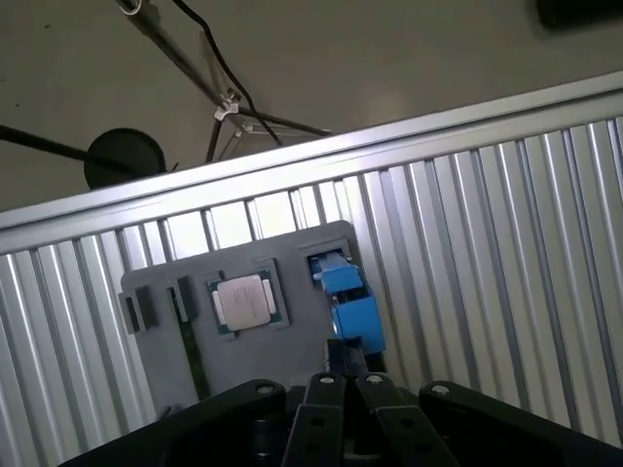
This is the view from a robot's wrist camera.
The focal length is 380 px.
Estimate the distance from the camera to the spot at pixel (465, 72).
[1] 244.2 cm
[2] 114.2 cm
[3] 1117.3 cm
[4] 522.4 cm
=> [2]
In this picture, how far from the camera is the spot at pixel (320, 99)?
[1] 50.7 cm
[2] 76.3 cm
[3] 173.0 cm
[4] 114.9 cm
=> [4]
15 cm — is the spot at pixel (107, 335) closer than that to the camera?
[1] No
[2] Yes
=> [1]
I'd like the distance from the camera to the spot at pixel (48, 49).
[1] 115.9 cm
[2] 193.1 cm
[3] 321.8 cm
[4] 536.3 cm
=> [1]
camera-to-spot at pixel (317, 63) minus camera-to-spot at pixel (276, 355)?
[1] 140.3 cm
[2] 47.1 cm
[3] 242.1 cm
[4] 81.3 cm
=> [4]
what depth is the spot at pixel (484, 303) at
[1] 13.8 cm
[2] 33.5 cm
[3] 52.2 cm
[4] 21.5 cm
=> [2]
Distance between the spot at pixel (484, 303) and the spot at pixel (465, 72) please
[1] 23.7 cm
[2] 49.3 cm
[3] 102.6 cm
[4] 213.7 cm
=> [3]
